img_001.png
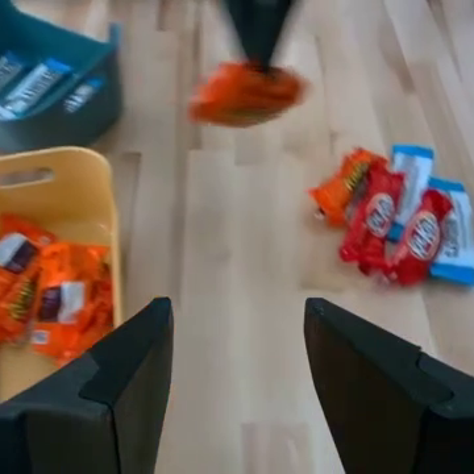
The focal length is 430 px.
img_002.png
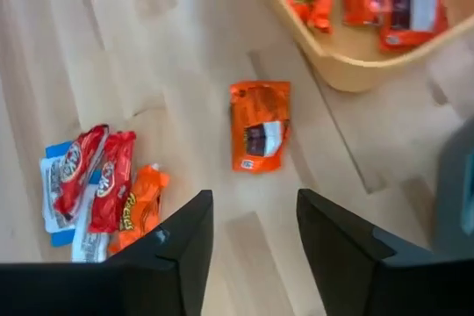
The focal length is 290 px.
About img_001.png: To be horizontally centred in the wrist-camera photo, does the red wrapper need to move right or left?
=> left
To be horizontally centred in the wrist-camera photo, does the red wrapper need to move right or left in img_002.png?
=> right
